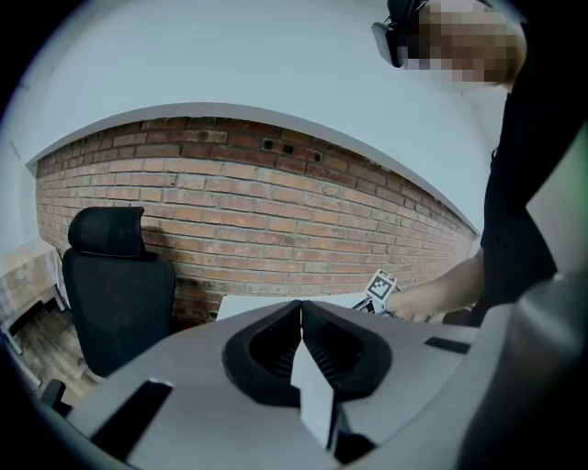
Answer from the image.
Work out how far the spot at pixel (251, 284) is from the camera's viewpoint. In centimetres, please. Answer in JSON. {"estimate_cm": 56.6}
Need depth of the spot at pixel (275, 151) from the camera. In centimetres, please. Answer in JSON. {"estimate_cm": 46.2}
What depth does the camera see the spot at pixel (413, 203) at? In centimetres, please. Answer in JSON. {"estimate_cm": 69.3}
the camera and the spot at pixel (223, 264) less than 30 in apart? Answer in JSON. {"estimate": true}
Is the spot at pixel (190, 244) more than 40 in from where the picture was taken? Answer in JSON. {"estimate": false}
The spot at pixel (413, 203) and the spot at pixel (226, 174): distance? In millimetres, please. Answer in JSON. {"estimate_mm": 1009}
